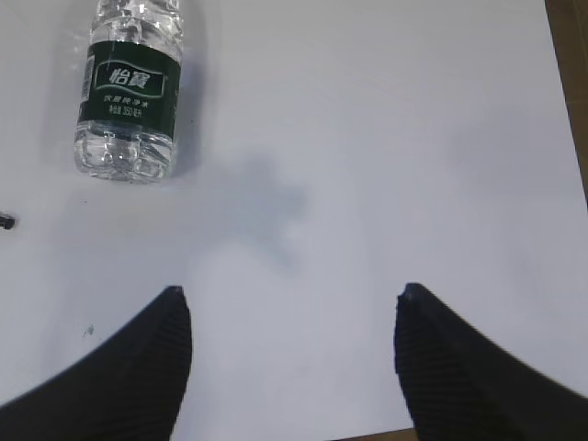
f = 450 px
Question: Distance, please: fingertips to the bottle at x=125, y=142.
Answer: approx. 21.0 centimetres

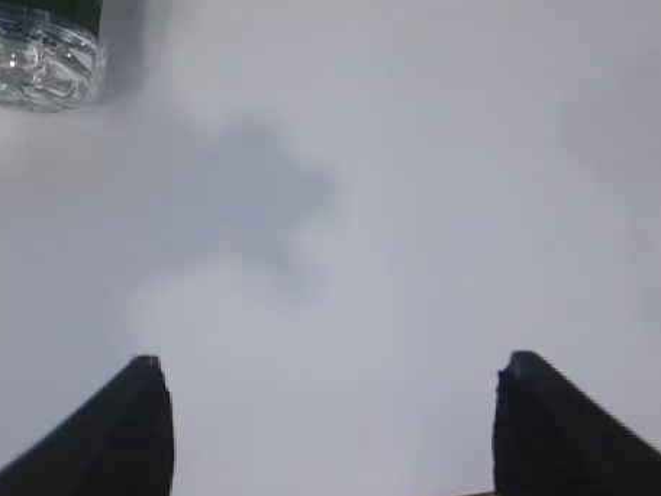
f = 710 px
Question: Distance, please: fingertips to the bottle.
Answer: approx. 22.6 centimetres

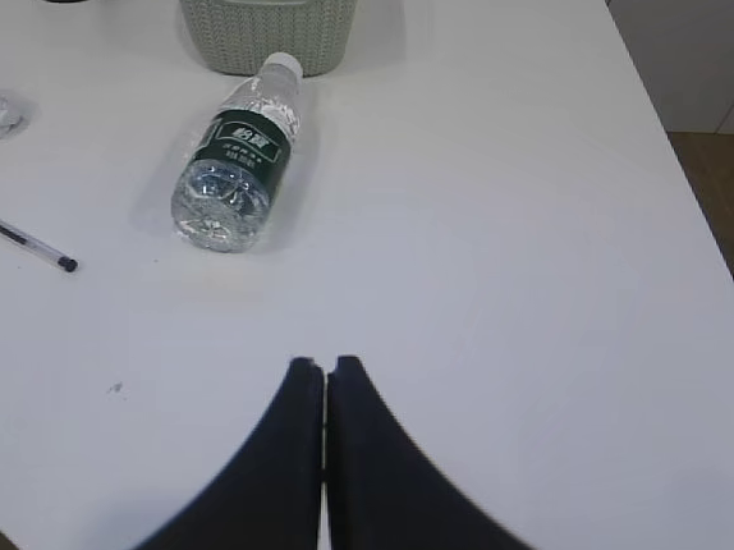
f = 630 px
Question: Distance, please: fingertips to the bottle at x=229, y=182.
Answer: approx. 28.8 centimetres

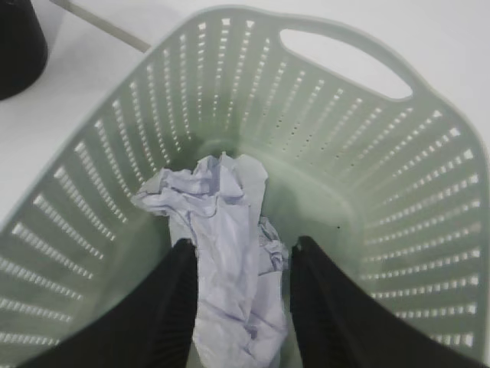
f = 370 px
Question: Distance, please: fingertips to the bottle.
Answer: approx. 18.9 centimetres

